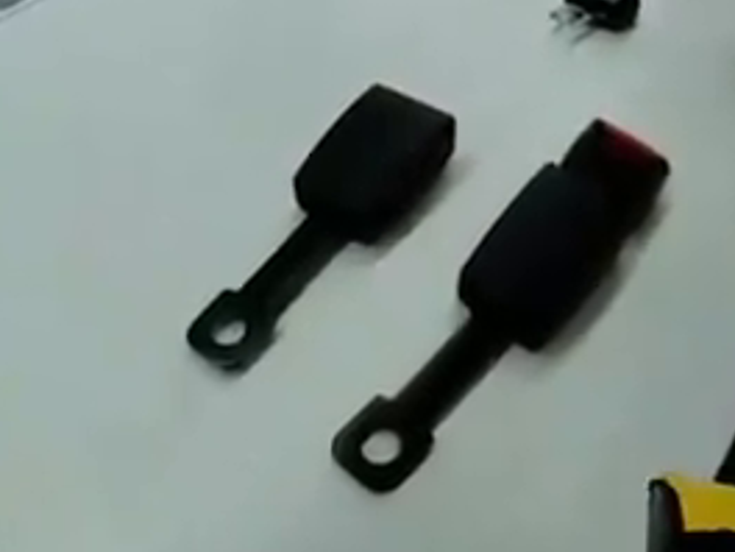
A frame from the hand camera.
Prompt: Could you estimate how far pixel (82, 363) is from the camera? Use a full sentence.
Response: Pixel (82, 363) sits 228 millimetres from the camera.

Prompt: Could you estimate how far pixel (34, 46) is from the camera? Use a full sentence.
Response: Pixel (34, 46) sits 370 millimetres from the camera.

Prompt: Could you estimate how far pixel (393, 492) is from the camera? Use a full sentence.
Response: Pixel (393, 492) sits 204 millimetres from the camera.

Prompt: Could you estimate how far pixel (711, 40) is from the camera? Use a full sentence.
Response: Pixel (711, 40) sits 379 millimetres from the camera.

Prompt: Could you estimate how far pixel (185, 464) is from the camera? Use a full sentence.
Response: Pixel (185, 464) sits 207 millimetres from the camera.

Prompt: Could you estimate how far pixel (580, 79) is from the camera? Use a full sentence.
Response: Pixel (580, 79) sits 342 millimetres from the camera.

